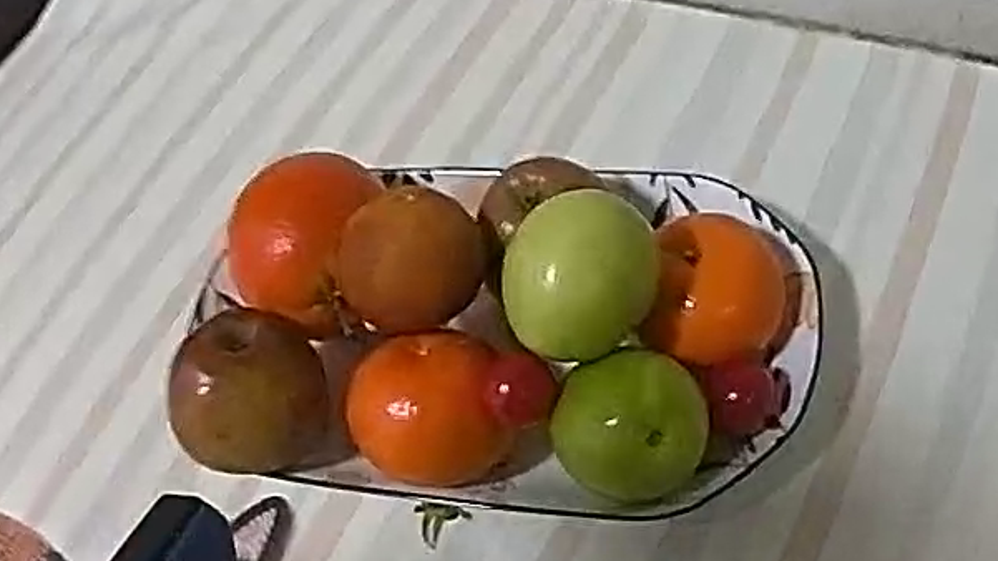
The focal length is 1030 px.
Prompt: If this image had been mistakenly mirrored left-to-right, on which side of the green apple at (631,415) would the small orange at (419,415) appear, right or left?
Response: right

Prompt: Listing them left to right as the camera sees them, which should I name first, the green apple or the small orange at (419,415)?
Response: the small orange

